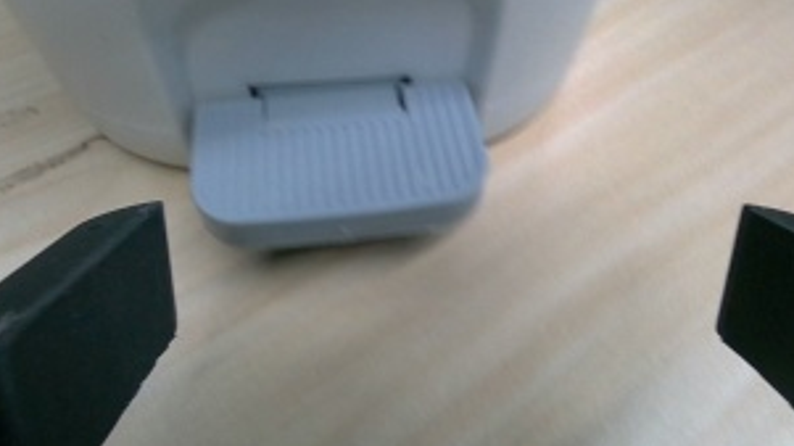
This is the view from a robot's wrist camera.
How much length does the grey ribbed pedal have? Tell me briefly. Maybe 7 centimeters.
i need the depth for the grey ribbed pedal
Tell me briefly. About 13 centimeters from the camera.
